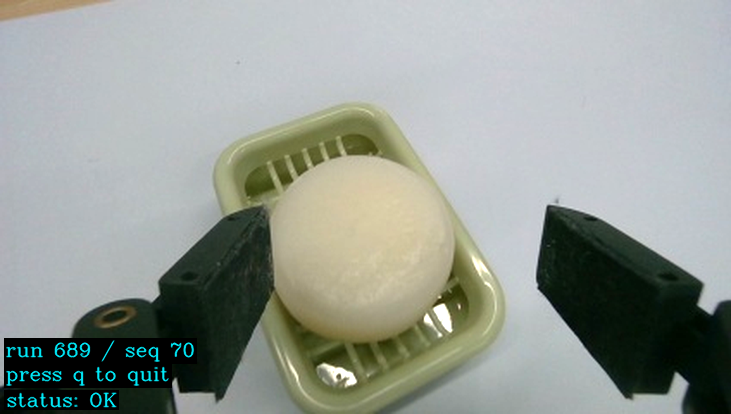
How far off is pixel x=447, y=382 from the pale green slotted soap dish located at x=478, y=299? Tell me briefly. Approximately 1.6 inches.
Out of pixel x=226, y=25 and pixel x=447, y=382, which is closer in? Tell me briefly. Pixel x=447, y=382.
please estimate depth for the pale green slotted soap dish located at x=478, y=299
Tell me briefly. About 5.5 inches from the camera.
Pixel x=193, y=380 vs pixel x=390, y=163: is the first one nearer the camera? yes
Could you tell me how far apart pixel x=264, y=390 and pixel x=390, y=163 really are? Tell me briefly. Close to 4.1 inches.
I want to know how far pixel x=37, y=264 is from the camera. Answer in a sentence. The depth is 6.7 inches.
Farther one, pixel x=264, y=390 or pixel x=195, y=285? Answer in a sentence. Pixel x=264, y=390 is farther.
